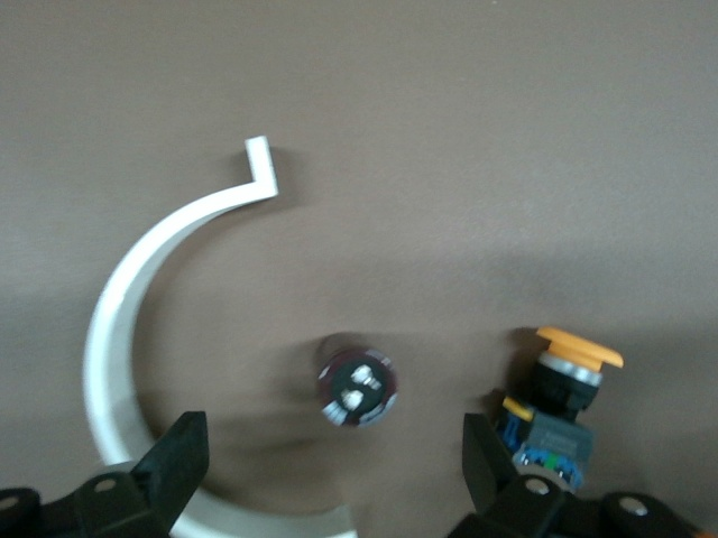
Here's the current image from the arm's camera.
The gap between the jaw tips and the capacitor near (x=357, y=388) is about 0.023m.
